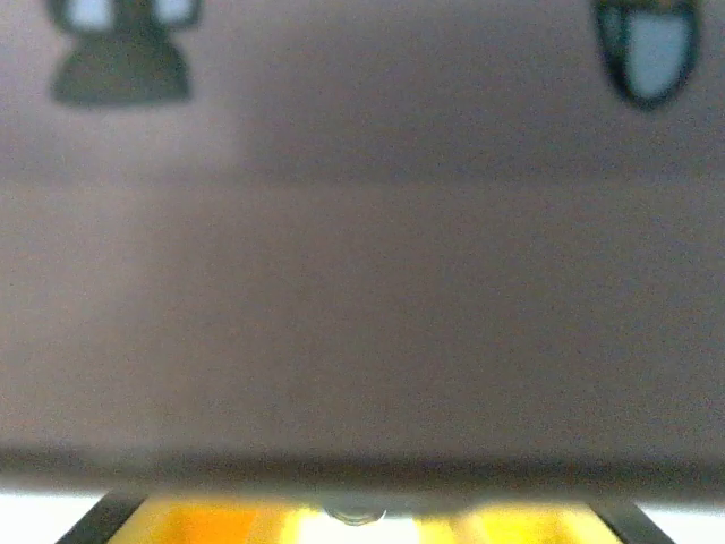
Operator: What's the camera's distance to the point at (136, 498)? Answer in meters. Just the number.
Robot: 0.058
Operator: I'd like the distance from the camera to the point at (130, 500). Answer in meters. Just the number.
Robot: 0.058
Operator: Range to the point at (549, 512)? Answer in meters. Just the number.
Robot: 0.059
